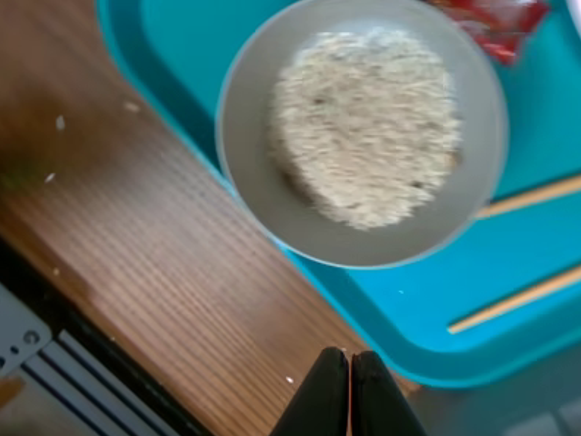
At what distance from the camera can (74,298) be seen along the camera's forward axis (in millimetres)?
334

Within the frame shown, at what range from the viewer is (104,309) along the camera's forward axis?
1.090ft

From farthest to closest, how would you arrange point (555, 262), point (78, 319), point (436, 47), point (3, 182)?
point (78, 319), point (3, 182), point (555, 262), point (436, 47)

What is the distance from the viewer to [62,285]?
0.331 m

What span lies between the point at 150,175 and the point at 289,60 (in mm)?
110

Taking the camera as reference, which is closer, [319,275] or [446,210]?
[446,210]

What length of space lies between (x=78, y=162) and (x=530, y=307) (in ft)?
0.897

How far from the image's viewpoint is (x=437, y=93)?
21.6cm

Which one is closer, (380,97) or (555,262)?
(380,97)

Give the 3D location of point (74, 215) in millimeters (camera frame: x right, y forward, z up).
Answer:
(-129, 306, 2)

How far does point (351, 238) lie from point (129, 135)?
13.7 cm

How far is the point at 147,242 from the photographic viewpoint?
30.3cm

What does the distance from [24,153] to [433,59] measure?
0.775 feet

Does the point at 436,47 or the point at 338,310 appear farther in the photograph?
the point at 338,310

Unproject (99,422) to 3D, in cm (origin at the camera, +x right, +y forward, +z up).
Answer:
(-13.1, 35.3, -14.2)

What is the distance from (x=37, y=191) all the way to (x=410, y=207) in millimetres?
222

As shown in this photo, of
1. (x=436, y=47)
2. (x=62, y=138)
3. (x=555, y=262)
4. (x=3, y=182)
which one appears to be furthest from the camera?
(x=3, y=182)

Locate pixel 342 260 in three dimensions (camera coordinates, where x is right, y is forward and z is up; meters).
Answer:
(0.026, 0.230, -0.020)

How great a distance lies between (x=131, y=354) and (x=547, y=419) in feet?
0.870

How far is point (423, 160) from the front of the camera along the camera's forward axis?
22.6cm

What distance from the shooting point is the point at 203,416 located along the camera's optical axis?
357mm

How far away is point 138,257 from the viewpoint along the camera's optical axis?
1.015ft

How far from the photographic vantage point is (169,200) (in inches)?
11.32
